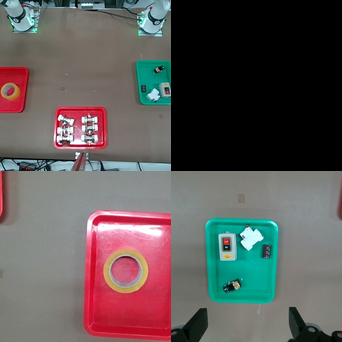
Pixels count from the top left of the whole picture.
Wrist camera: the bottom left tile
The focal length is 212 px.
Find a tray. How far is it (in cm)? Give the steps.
Pixel: (156, 309)
Edge pixels: (132, 338), (140, 212)
Apparent span = √((140 − 132)² + (338 − 212)²) = 126 px
True span ≈ 32.8 cm
Depth = focal length × true span ÷ apparent span = 212 × 32.8 ÷ 126 = 55.2 cm
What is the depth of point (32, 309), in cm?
60.1
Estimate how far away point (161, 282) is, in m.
0.57
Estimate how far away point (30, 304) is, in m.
0.60
